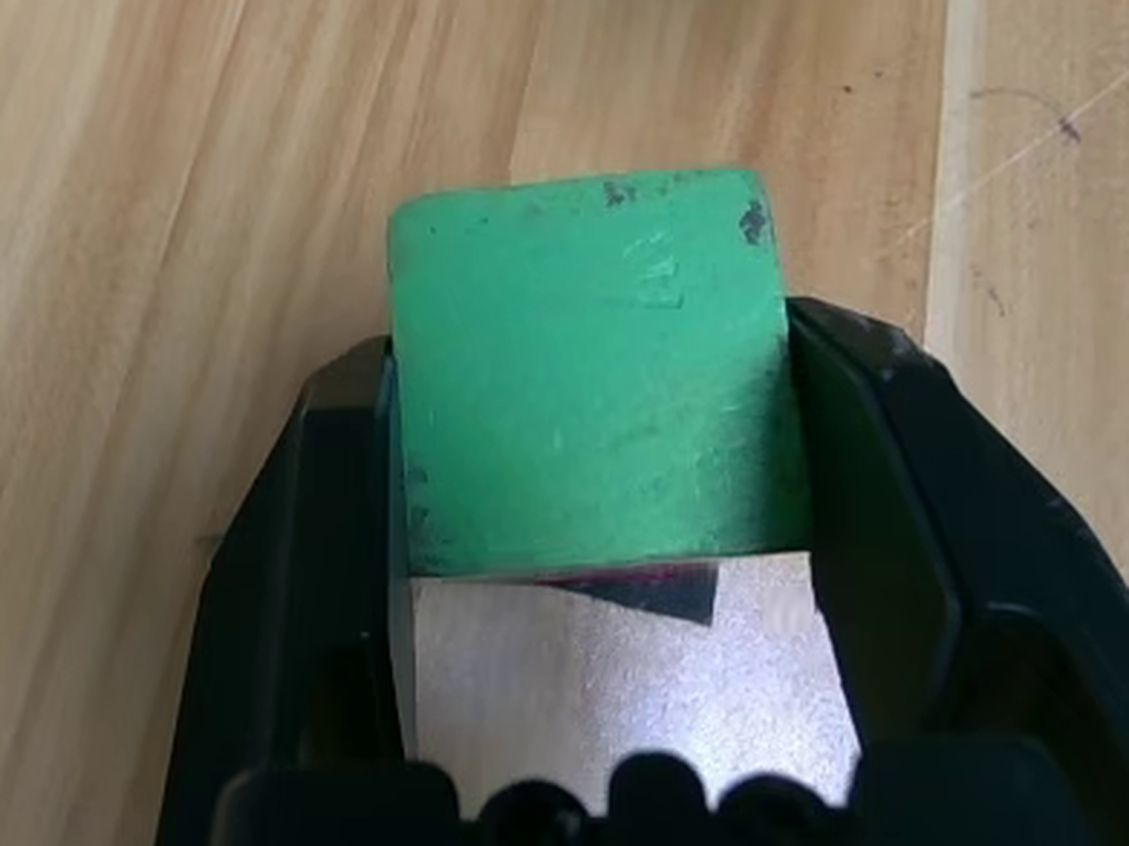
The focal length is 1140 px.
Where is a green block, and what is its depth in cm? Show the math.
Location: (587, 324)
Endpoints: (578, 180), (613, 568)
Apparent size = √((613 − 578)² + (568 − 180)²) = 390 px
Real size ≈ 4.3 cm
Depth = focal length × real size ÷ apparent size = 1140 × 4.3 ÷ 390 = 12.6 cm
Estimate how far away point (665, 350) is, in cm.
12.2
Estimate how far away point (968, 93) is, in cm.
22.7
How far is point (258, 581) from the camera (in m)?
0.090
